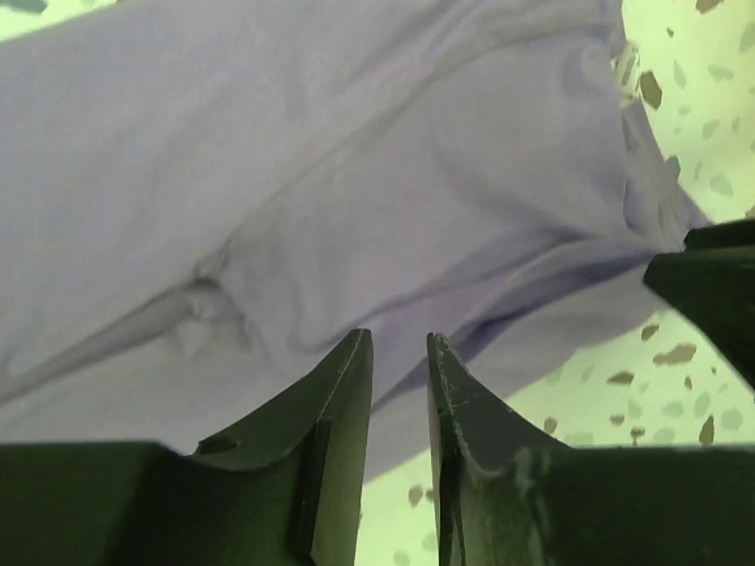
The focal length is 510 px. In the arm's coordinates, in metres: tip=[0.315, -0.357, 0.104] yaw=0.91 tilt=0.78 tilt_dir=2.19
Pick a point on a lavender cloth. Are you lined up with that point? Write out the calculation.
Lavender cloth: at (372, 133)
Going straight down, the gripper lands at: (352, 289)
Offset right in the image: about 0.010 m
Offset up in the image: about 0.071 m
Image right, in the arm's axes = (cos(yaw), sin(yaw)) = (cos(0.91), sin(0.91)) = (0.614, 0.790)
Image up, in the arm's axes = (-sin(yaw), cos(yaw)) = (-0.790, 0.614)
Move = offset right * image right + offset up * image up = 0.010 * (0.614, 0.790) + 0.071 * (-0.790, 0.614) = (-0.050, 0.051) m
New position = tip + move = (0.315, -0.357) + (-0.050, 0.051) = (0.265, -0.306) m
Distance to move = sqrt((-0.050)^2 + 0.051^2) = 0.071 m
Lined up (within 0.02 m)? 0.071 >= 0.02, so no
